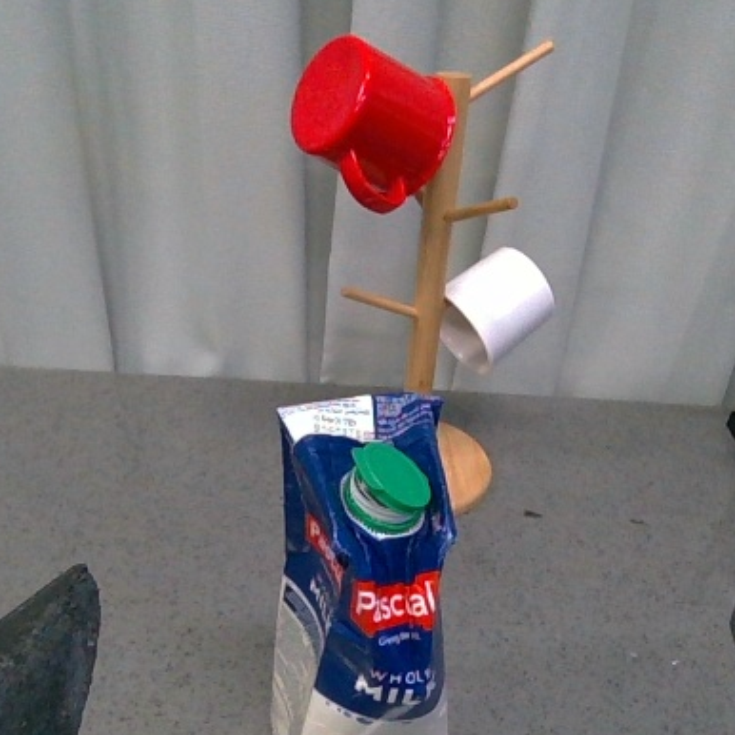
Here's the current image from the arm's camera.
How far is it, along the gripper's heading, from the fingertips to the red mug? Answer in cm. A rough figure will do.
36
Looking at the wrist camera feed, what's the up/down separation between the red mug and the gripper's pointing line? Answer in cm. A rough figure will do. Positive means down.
-2
